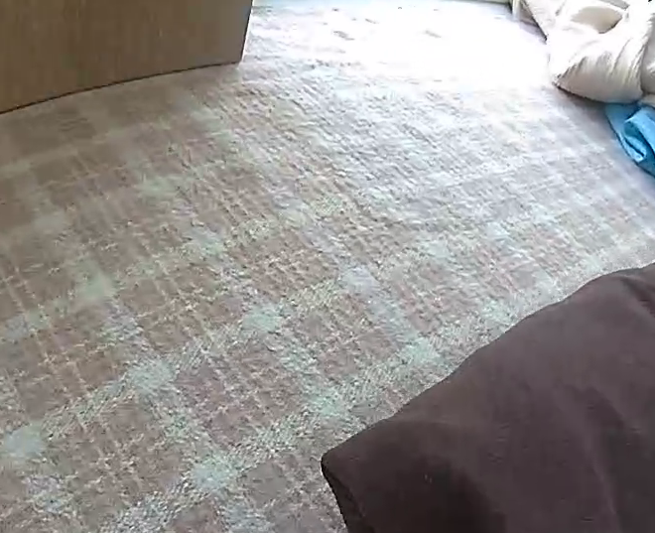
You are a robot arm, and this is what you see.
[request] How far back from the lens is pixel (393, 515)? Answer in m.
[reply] 0.132m
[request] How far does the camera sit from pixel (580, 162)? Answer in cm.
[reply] 39.4cm
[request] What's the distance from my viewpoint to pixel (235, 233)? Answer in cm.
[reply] 24.4cm
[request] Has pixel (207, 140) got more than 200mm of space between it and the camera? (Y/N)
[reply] Y
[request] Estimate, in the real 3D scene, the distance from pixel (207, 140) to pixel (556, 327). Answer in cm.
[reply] 17.6cm
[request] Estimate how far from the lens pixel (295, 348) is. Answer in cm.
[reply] 21.5cm
